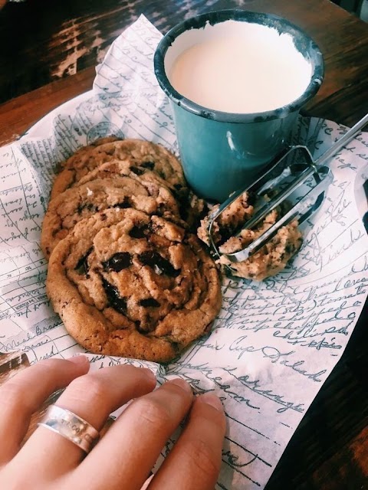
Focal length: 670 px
Query: How much distance separates the camera from the silver ring on finger? In centimeters, please.
Result: around 22.4cm
Query: Tell me the actual length of the silver ring on finger. In centimeters, please.
Result: around 1.9cm
Query: Longest side of the teal mug rim — how long? In centimeters, please.
Result: around 7.8cm
Query: I'd like the distance from the camera to the teal mug rim. In centimeters, please.
Result: around 32.4cm
